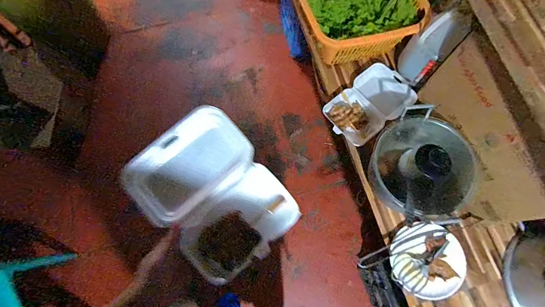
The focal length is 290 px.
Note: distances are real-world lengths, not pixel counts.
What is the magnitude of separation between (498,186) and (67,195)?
64.53 inches

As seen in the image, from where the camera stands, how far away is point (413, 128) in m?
0.84

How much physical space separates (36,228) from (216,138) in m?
1.30

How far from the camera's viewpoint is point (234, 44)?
1839 mm

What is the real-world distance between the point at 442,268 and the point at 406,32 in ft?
2.25

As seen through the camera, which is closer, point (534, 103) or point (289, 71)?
point (534, 103)

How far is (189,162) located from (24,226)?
1308mm

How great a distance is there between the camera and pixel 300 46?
1.63 m

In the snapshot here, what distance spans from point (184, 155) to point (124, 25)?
1654mm

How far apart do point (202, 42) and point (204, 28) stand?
0.443ft

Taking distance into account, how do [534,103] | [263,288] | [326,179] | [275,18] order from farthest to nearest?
1. [275,18]
2. [326,179]
3. [263,288]
4. [534,103]

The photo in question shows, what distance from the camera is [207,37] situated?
183.3cm

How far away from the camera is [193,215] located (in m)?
0.42

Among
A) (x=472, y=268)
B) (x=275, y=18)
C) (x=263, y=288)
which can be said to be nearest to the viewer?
(x=472, y=268)

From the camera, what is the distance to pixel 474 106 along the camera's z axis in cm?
70.8

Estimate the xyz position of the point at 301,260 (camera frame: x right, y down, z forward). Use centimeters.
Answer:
(13.7, 50.8, 134.7)

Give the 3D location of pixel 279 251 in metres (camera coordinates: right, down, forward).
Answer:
(0.031, 0.474, 1.383)

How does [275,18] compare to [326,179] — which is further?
[275,18]

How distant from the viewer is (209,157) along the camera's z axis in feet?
1.46

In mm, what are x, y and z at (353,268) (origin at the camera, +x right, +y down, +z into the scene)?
(376, 534, 1324)

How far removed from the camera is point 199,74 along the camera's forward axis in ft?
5.50

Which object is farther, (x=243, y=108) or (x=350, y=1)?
(x=243, y=108)

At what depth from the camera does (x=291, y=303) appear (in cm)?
128.0
